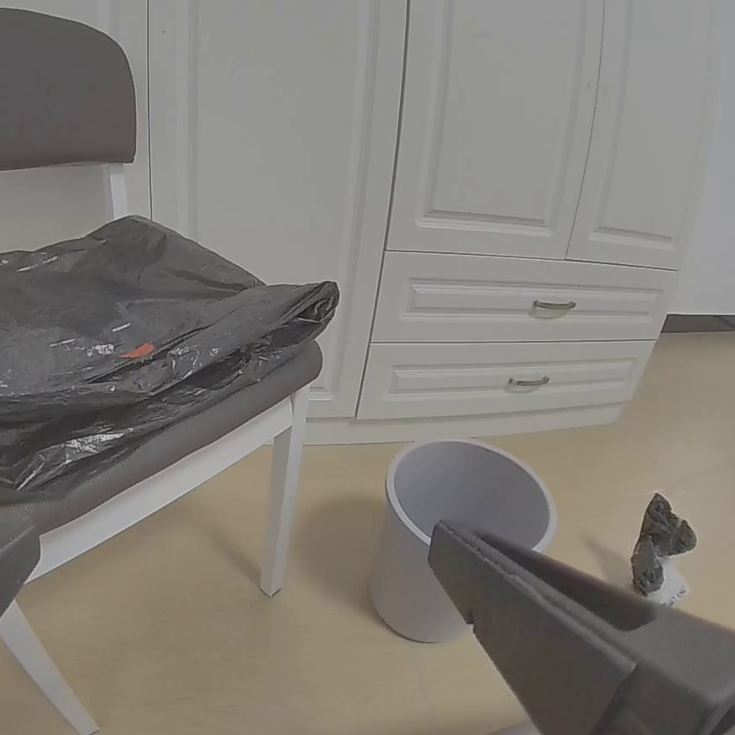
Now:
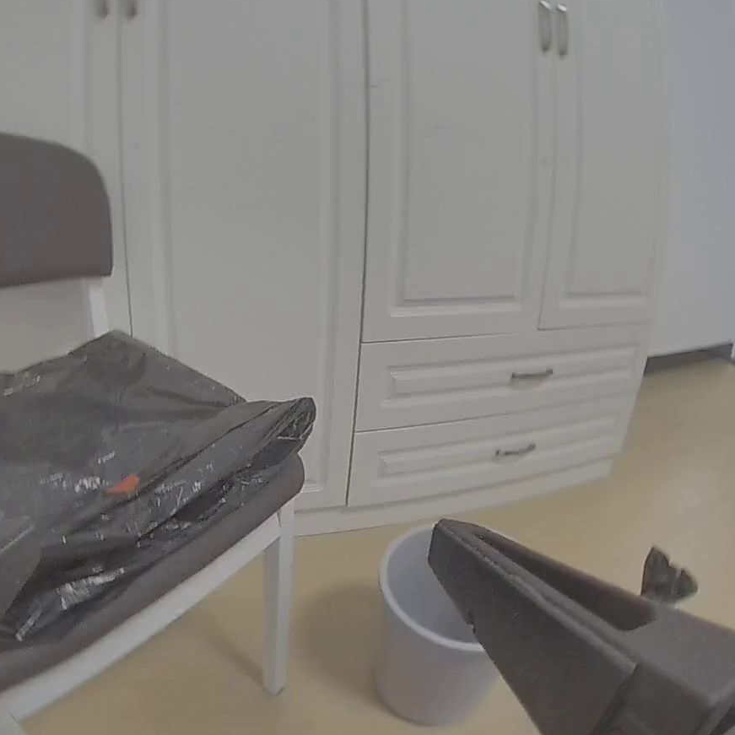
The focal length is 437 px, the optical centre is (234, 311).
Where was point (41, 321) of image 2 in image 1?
[60, 209]
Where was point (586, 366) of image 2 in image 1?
[608, 305]
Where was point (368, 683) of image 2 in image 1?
[364, 593]
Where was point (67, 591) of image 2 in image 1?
[72, 446]
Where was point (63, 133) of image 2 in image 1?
[89, 17]
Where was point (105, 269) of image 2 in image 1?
[127, 154]
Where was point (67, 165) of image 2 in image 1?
[92, 45]
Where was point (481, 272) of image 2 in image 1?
[512, 191]
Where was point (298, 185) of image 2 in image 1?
[331, 80]
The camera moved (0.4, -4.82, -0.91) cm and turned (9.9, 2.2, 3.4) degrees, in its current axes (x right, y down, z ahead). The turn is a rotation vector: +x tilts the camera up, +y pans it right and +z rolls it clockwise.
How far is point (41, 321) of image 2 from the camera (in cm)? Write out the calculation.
In image 1: (60, 209)
Lens distortion: too large to triangulate
Depth by eye ≈ 71.3 cm
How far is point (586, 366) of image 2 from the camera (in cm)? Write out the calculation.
In image 1: (608, 305)
Lens distortion: too large to triangulate
Depth by eye ≈ 82.0 cm
